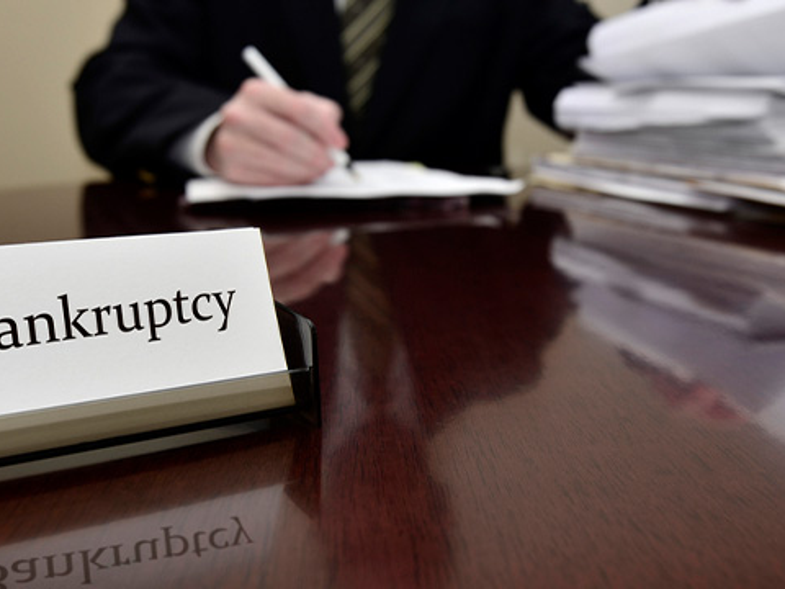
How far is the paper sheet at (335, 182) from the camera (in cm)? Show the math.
Endpoints: (184, 188), (518, 179)
Real size: about 32.1 cm
Apparent size = sqrt((518 - 184)^2 + (188 - 179)^2) = 334 px
Focal length: about 770 px
Depth = focal length * real size / apparent size = 770 * 32.1 / 334 = 74.0 cm
